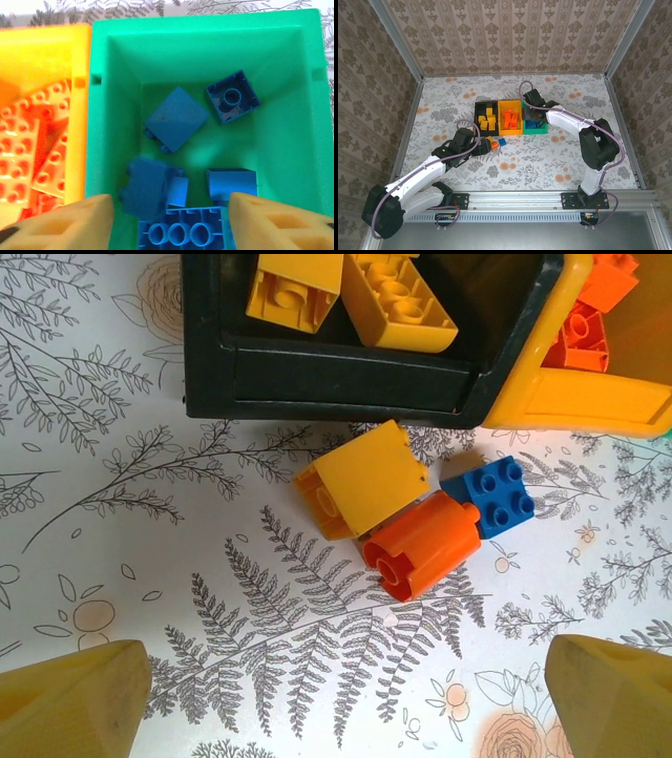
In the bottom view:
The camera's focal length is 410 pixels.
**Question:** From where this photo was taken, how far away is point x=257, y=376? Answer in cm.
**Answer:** Point x=257, y=376 sits about 13.5 cm away.

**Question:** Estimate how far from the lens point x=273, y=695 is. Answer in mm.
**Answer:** Maybe 161 mm.

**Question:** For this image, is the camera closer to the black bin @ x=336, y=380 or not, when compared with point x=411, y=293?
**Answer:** yep

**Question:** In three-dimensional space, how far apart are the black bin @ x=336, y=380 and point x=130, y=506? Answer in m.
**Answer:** It comes to 0.089 m.

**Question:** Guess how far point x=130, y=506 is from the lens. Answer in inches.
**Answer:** That's 6.0 in.

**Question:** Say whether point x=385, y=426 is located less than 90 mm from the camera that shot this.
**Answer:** nope

